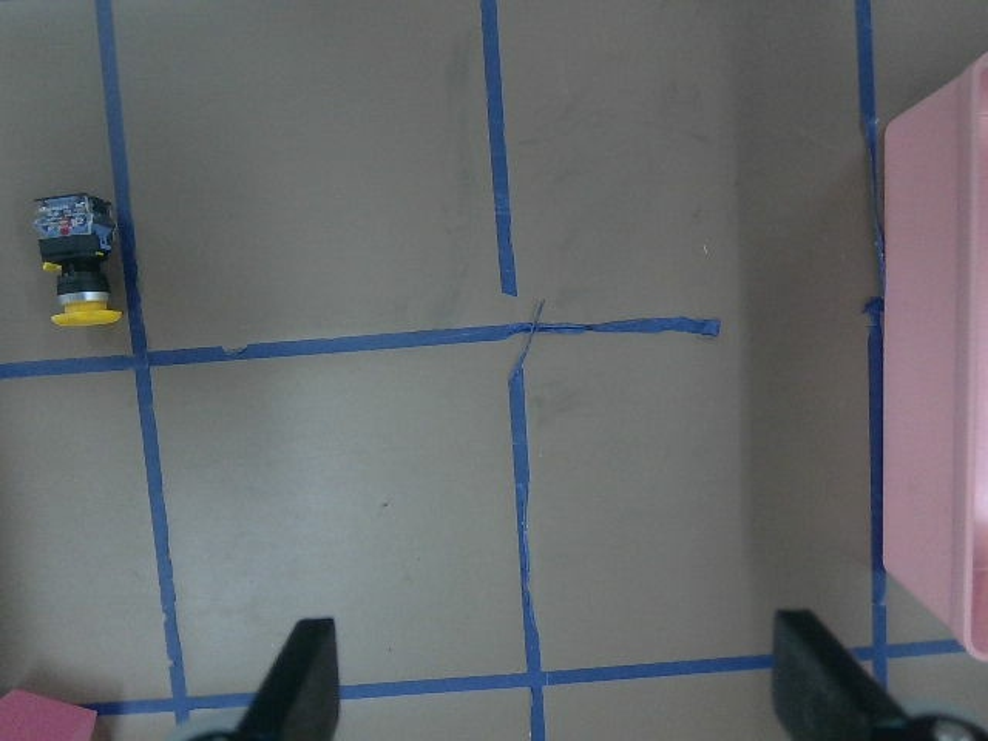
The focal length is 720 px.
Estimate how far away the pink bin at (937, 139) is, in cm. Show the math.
Physical size ~ 29.2 cm
Opposite edges: (936, 93), (936, 613)
Size in the image = 613 - 93 = 520 px
Distance = focal length * physical size / size in the image = 720 * 29.2 / 520 = 40.4 cm
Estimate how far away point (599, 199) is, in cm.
45.7
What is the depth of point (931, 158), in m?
0.399
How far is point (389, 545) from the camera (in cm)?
47.8
